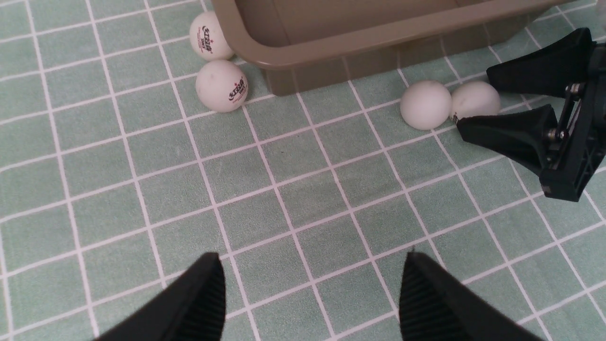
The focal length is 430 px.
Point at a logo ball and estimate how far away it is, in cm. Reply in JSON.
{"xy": [222, 85], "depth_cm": 32.3}
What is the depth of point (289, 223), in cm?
31.8
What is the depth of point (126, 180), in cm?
31.8
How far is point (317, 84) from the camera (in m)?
0.36
